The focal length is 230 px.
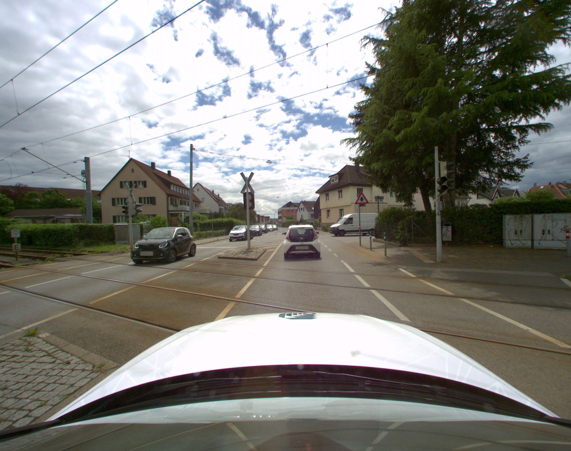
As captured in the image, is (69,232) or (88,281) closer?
(88,281)

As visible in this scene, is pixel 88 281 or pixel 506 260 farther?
pixel 506 260

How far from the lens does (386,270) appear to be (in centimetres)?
708

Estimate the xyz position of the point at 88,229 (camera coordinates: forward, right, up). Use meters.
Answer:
(18.23, -15.15, -0.32)

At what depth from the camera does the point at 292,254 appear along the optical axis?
9954 mm

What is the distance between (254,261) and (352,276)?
4.35 m

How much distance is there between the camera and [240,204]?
56.7 meters

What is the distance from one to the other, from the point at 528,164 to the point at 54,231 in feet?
103

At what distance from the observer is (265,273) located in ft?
24.2

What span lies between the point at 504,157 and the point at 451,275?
350 inches

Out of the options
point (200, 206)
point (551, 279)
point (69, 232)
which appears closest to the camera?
point (551, 279)

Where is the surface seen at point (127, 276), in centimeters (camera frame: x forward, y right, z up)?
(749, -501, -160)

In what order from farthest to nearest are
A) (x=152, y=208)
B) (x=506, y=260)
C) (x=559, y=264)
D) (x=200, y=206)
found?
(x=200, y=206)
(x=152, y=208)
(x=506, y=260)
(x=559, y=264)

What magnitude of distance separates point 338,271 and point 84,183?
73.2 ft

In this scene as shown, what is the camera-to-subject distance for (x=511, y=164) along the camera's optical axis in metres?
10.1

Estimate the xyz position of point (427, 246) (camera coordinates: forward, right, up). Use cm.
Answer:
(1086, 698, -103)

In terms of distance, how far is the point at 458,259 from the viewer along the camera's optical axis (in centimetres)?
794

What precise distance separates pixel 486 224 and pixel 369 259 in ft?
19.3

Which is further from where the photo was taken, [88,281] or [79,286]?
[88,281]

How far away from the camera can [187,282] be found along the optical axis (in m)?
6.25

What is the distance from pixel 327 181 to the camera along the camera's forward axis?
4022 cm

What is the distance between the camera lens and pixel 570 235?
7.04m

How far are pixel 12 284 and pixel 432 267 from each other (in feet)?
41.0
